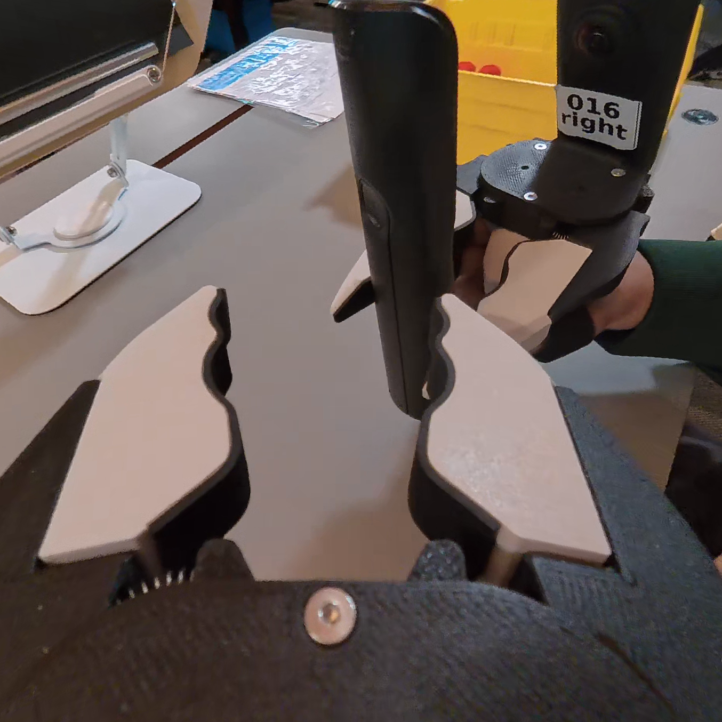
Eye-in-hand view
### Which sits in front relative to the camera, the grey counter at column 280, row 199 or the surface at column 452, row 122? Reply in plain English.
The surface at column 452, row 122 sits closer.

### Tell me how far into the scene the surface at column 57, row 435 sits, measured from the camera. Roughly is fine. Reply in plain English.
Roughly 0.08 metres from the viewpoint.

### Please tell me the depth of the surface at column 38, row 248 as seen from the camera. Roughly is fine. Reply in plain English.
Close to 0.43 metres.

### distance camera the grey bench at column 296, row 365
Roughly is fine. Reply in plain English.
Looks like 0.34 metres.

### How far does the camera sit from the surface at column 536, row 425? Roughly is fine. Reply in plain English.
About 0.08 metres from the camera.

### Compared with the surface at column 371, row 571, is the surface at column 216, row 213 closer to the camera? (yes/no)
No.

